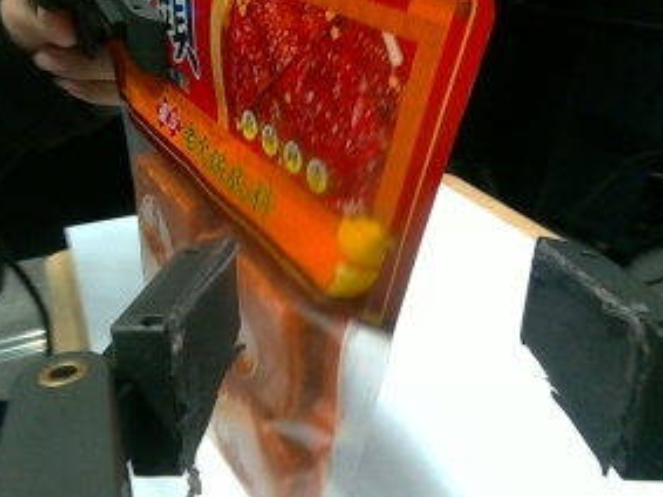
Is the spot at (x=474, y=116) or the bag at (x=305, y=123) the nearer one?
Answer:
bag at (x=305, y=123)
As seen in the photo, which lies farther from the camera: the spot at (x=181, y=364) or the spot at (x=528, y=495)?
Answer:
spot at (x=528, y=495)
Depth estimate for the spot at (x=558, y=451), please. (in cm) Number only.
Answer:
36.6
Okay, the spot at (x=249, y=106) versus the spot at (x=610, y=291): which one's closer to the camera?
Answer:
spot at (x=610, y=291)
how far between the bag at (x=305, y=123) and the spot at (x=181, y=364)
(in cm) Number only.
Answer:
7.3
